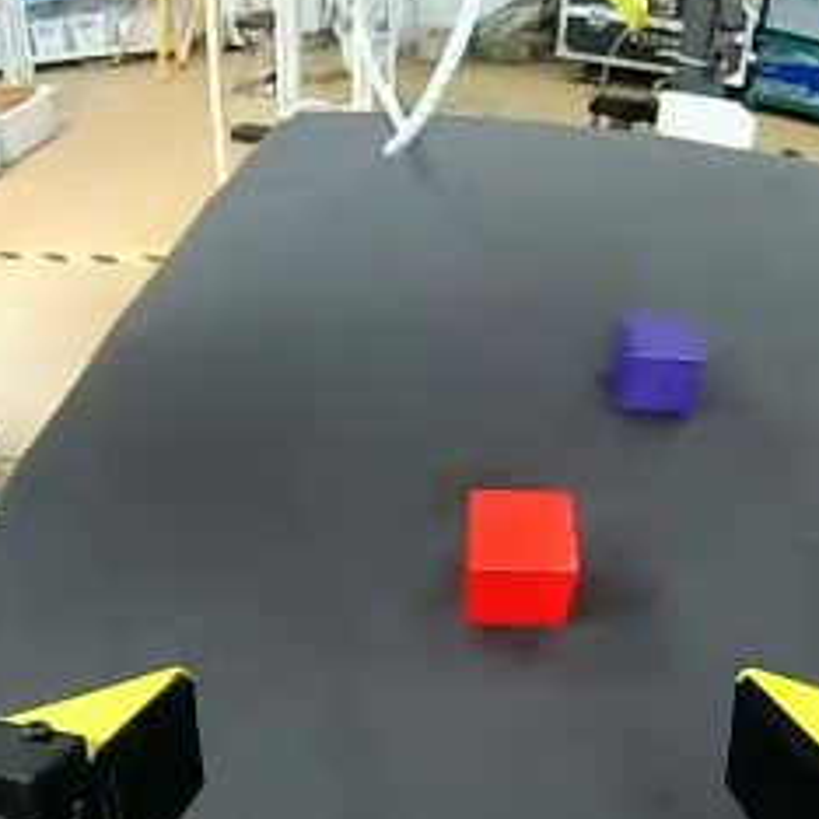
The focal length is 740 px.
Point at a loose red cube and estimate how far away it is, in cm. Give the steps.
Pixel: (519, 554)
Edges: (521, 488), (521, 628)
Size in pixels = 628 - 488 = 140 px
Physical size ≈ 4.2 cm
Distance from the camera = focal length * physical size / size in pixels = 740 * 4.2 / 140 = 22.2 cm
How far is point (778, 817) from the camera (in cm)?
8.4
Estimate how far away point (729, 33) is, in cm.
214.9
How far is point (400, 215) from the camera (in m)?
0.428
